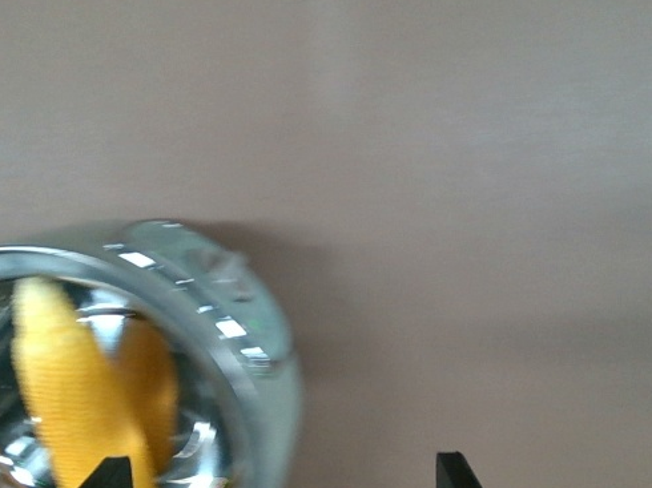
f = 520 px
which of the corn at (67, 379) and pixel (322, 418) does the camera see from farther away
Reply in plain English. When the corn at (67, 379) and pixel (322, 418) are compared by camera distance, the farther is pixel (322, 418).
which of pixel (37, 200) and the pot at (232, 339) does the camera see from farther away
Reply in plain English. When pixel (37, 200) and the pot at (232, 339) are compared by camera distance, the farther is pixel (37, 200).
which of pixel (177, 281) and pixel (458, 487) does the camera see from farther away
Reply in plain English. When pixel (177, 281) and pixel (458, 487) are compared by camera distance, the farther is pixel (177, 281).
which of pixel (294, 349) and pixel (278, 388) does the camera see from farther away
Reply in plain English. When pixel (294, 349) and pixel (278, 388) are compared by camera distance, the farther is pixel (294, 349).
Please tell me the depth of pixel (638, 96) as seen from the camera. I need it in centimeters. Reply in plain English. Seen from the camera, pixel (638, 96) lies at a depth of 34.3 cm.
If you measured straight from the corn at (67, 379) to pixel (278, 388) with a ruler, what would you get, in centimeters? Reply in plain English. The distance of the corn at (67, 379) from pixel (278, 388) is about 11.4 cm.
